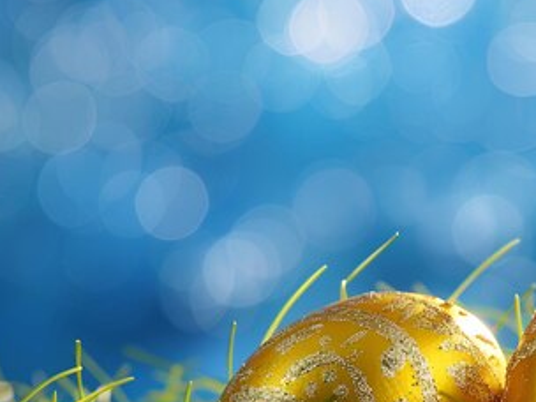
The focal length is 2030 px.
Give me the width of the blade of grass at column 291, row 302, please.

0.2 cm

Give the depth of the blade of grass at column 291, row 302 relative to the camera.
A: 41.4 cm
B: 82.4 cm

A

